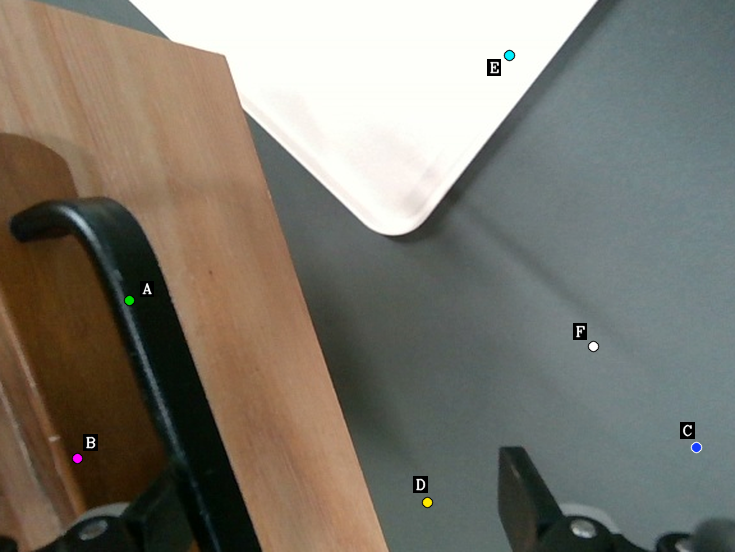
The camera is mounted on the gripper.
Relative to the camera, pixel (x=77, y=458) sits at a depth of 13 cm.
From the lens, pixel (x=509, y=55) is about 30 cm away.
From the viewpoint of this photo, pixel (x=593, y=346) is 32 cm away.
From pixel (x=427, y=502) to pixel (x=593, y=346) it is 20 cm.
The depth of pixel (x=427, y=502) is 41 cm.
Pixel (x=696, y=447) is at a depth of 31 cm.
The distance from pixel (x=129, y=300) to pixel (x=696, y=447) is 34 cm.
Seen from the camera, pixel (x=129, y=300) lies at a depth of 11 cm.
